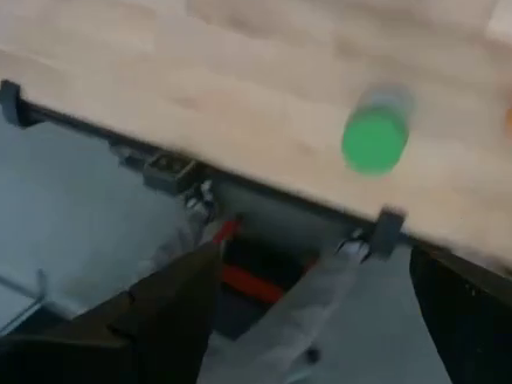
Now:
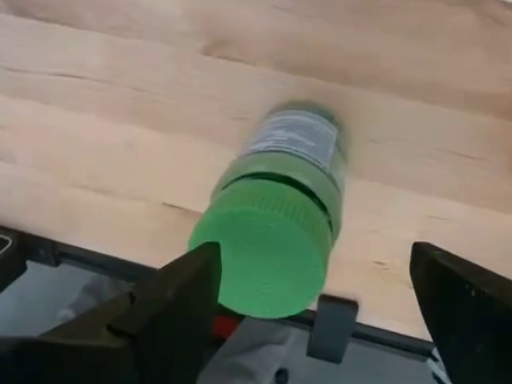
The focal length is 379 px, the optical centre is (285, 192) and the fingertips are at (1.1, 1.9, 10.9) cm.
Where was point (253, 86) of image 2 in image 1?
[360, 76]
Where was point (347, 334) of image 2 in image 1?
[395, 239]
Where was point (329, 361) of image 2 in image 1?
[381, 257]
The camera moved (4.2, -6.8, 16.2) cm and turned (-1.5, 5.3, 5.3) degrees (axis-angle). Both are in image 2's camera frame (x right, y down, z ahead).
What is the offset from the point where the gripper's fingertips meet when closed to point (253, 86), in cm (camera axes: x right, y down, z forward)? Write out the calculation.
Match in image 1: (360, 76)
Lens distortion: small
With the camera's turn undone = (360, 76) rotated by (1.5, -5.3, -5.3) degrees = (313, 62)
Parallax in x = 313 − 253 = 60 px
Pixels from centre = 313 − 285 = 28 px
Depth = (focal length × move right − pixels from centre × move ahead) / parallax = (379 × 4.2 − 28 × 16.2) / 60 = (1591.8 − 453.6) / 60 = 1138.2 / 60 = 19.0 cm
Right of the camera = (x − centre x) × depth / focal length = (253 − 285) × 19.0 / 379 = -1.6 cm
Down from the camera = (y − centre y) × depth / focal length = (86 − 192) × 19.0 / 379 = -5.3 cm
Offset = (right, down, depth) − fingertips = (-1.6, -5.3, 19.0) − (1.1, 1.9, 10.9) = (-2.7, -7.2, 8.1) cm
Is that point where the fingertips would close? no
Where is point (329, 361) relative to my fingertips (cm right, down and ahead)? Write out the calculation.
Match in image 1: (381, 257)
Lens distortion: small
With the camera's turn undone = (381, 257) rotated by (1.5, -5.3, -5.3) degrees = (349, 238)
Parallax in y = 238 − 361 = -123 px
Pixels from centre = 238 − 192 = 46 px
Depth = (focal length × move down − pixels from centre × move ahead) / parallax = (379 × (-6.8) − 46 × 16.2) / (-123) = (-2577.2 − 745.2) / (-123) = -3322.4 / (-123) = 27.0 cm
Right of the camera = (x − centre x) × depth / focal length = (329 − 285) × 27.0 / 379 = 3.1 cm
Down from the camera = (y − centre y) × depth / focal length = (361 − 192) × 27.0 / 379 = 12.0 cm
Offset = (right, down, depth) − fingertips = (3.1, 12.0, 27.0) − (1.1, 1.9, 10.9) = (2.0, 10.1, 16.1) cm
Is that point where the fingertips would close? no
